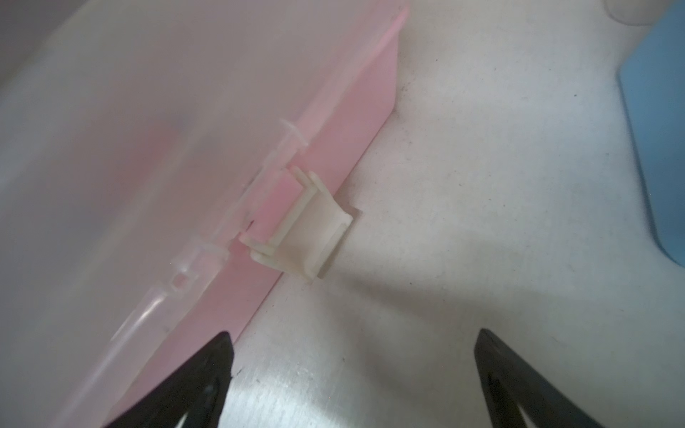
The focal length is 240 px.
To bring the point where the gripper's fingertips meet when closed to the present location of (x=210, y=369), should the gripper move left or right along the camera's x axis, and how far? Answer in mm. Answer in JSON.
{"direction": "left", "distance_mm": 46}

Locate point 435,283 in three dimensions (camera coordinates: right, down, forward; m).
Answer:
(0.055, 0.040, 0.146)

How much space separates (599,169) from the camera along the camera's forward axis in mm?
149

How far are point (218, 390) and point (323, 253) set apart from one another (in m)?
0.089

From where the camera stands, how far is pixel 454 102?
185 millimetres

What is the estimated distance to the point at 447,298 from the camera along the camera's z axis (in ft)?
0.466

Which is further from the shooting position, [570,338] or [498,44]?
[498,44]

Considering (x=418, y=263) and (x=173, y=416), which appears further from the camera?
(x=418, y=263)

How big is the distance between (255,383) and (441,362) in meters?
0.110

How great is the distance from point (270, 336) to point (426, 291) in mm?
102

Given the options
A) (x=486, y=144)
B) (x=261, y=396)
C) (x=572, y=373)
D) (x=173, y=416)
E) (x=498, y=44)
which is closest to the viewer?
(x=173, y=416)

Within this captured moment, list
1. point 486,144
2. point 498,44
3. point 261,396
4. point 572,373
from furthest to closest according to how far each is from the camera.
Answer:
point 498,44
point 486,144
point 261,396
point 572,373

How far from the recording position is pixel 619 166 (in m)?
0.148

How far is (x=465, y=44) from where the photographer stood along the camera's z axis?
0.202 meters

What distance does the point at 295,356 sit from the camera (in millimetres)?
147

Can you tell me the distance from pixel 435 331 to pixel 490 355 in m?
0.053

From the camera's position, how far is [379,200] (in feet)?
0.558

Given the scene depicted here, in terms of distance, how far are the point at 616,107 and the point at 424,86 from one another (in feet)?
0.410

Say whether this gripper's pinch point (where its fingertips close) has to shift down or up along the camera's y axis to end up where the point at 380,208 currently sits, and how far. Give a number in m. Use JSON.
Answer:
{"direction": "up", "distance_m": 0.053}

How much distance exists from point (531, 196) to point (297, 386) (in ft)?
0.590

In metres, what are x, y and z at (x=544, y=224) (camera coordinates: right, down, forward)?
(0.122, 0.007, 0.145)

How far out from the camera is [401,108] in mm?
192

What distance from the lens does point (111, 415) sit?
0.088 metres

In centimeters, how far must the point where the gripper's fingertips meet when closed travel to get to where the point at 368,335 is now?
5.4

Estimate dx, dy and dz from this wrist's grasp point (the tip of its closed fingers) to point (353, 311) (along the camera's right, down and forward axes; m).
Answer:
(0.005, 0.007, 0.054)

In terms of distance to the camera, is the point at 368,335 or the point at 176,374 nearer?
the point at 176,374

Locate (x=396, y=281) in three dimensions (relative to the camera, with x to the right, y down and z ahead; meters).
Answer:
(0.033, 0.041, 0.151)
